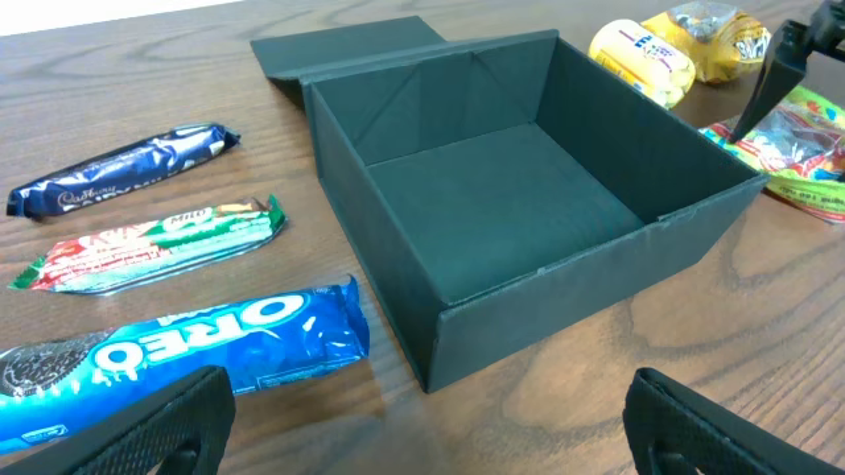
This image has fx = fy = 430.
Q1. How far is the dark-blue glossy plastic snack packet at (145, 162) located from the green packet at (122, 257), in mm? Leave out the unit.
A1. 88

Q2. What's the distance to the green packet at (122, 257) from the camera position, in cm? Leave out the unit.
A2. 23.6

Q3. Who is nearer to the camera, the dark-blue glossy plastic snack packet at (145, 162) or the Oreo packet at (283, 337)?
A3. Oreo packet

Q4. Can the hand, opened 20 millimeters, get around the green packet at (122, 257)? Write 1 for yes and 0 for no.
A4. 0

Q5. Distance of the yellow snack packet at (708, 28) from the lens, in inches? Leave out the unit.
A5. 17.5

